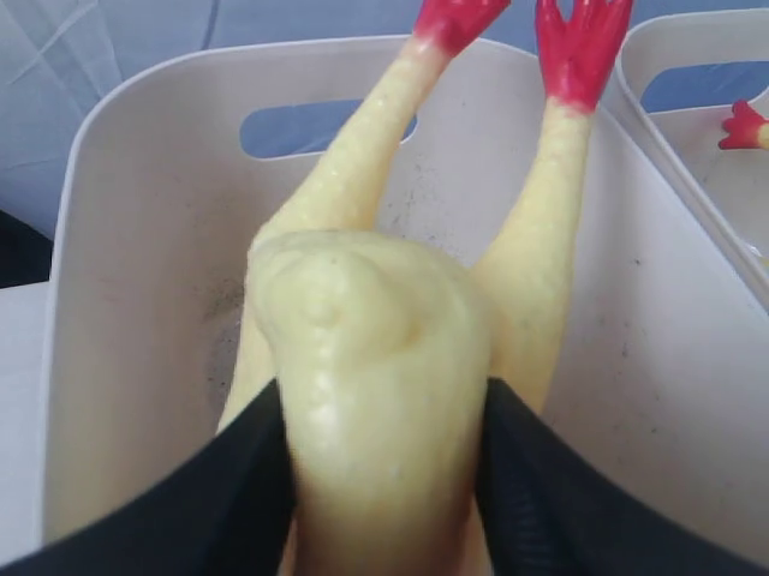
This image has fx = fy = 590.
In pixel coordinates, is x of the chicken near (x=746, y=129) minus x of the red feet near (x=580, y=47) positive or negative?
Positive

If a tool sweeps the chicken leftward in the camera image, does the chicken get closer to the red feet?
Yes

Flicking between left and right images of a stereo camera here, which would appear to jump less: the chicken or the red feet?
The chicken

